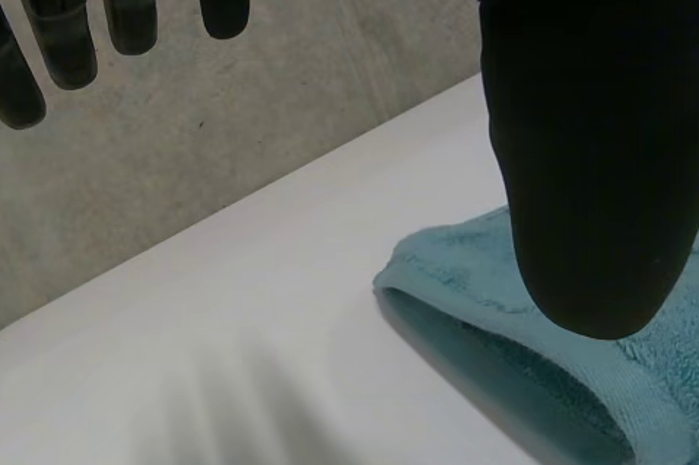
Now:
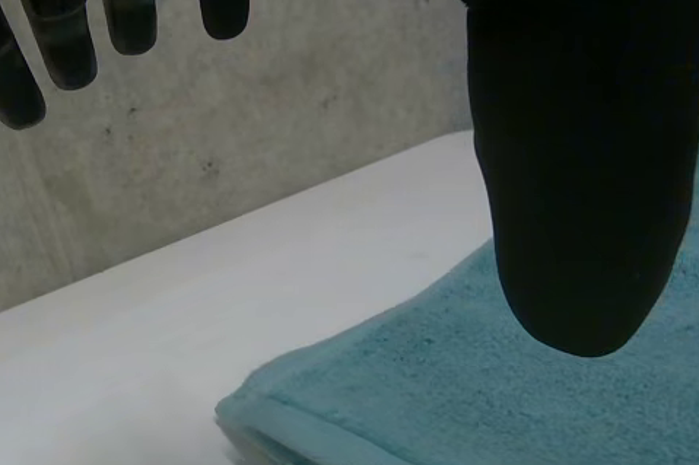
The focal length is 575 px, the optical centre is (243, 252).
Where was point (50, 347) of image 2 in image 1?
[408, 163]
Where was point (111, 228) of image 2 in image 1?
[421, 62]
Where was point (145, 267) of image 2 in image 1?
[462, 95]
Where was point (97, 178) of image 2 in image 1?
[406, 13]
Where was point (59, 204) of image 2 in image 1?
[373, 44]
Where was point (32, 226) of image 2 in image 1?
[352, 68]
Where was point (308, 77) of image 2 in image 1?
out of view
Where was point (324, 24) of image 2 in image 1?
out of view
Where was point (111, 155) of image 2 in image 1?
out of view
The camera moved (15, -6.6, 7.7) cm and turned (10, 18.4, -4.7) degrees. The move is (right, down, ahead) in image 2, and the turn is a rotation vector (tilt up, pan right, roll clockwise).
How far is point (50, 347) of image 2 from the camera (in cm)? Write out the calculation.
In image 1: (408, 163)
Lens distortion: small
With the camera's turn undone = (408, 163) rotated by (-10, -18.4, 4.7) degrees = (220, 272)
Parallax in x = 220 - 50 = 170 px
Pixels from centre = 220 - 243 = -23 px
Depth = (focal length · move right - pixels from centre · move ahead) / parallax = (575 · 15 - (-23) · 7.7) / 170 = (8625 - (-177.1)) / 170 = 8802.1 / 170 = 51.8 cm
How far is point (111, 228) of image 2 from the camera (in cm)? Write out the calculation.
In image 1: (421, 62)
Lens distortion: small
With the camera's turn undone = (421, 62) rotated by (-10, -18.4, 4.7) degrees = (237, 182)
Parallax in x = 237 - 111 = 126 px
Pixels from centre = 237 - 243 = -6 px
Depth = (focal length · move right - pixels from centre · move ahead) / parallax = (575 · 15 - (-6) · 7.7) / 126 = (8625 - (-46.2)) / 126 = 8671.2 / 126 = 68.8 cm
